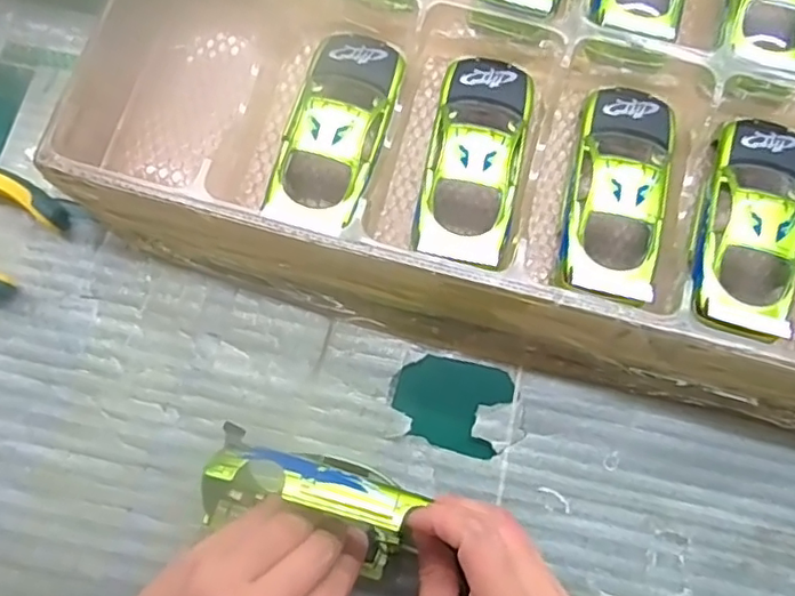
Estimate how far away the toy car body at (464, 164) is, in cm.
35.5
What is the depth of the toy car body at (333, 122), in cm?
35.7
